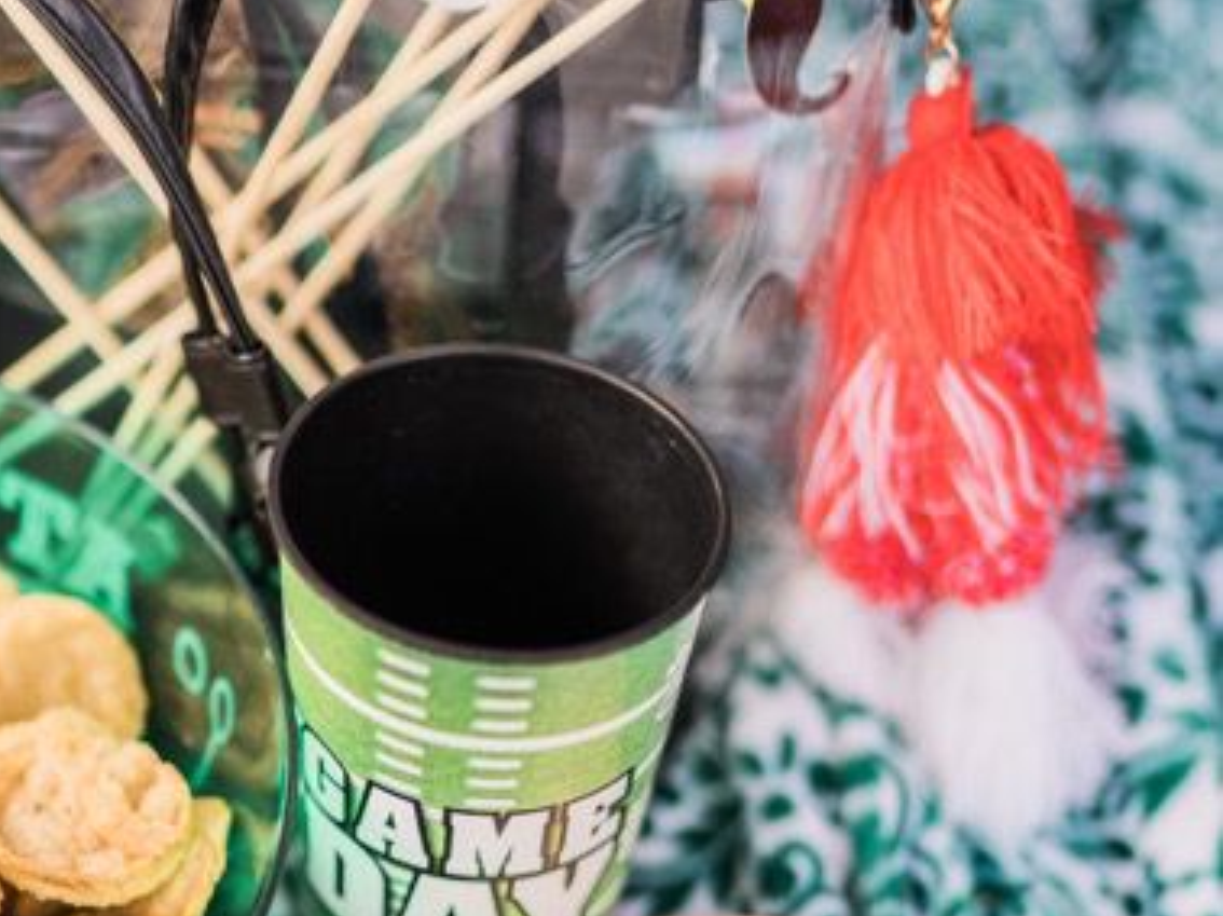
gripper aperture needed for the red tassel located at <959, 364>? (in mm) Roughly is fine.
62
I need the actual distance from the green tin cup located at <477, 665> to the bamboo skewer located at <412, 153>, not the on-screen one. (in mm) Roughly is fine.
137
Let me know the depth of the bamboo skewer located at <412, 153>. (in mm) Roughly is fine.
689
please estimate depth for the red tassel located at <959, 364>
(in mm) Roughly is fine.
696
